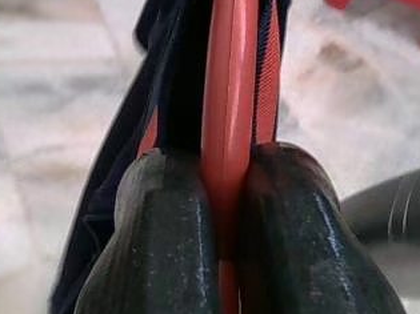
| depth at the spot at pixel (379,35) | 55.8 in |
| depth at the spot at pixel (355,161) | 45.6 in |
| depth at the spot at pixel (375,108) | 49.7 in |
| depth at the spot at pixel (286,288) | 2.4 in |
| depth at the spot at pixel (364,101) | 49.8 in |
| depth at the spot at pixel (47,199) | 36.5 in |
